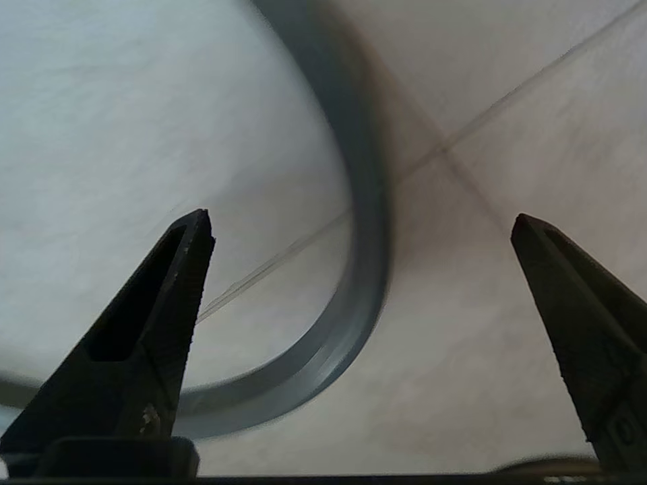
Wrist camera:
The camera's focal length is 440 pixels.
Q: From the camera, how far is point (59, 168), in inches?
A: ~5.2 in
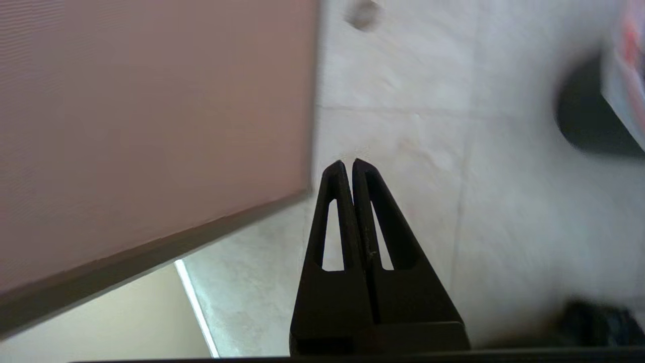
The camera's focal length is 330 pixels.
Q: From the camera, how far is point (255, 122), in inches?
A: ~17.0 in
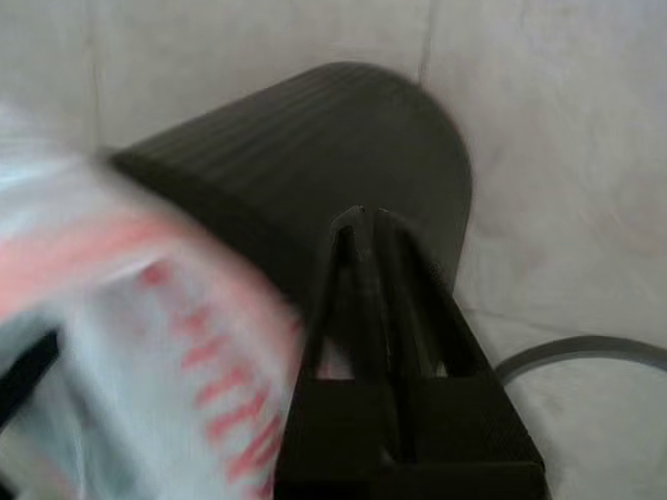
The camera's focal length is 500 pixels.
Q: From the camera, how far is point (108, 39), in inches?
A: ~17.3 in
